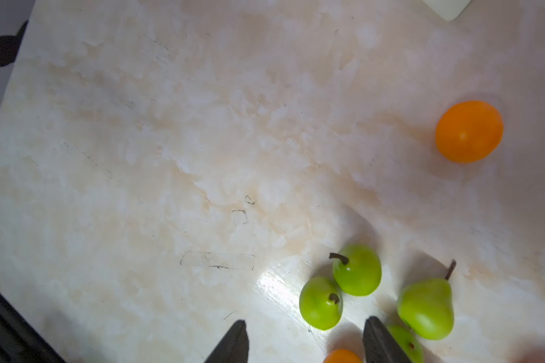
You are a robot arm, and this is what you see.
**Question:** In gripper-forward terms, how far away is the green pear at pixel x=424, y=300 from the tips?
A) 61 millimetres B) 107 millimetres C) 20 millimetres D) 35 millimetres
**Answer:** D) 35 millimetres

**Question:** Can you confirm the green pear at pixel x=424, y=300 lies to the right of the end effector?
A) Yes B) No
**Answer:** A) Yes

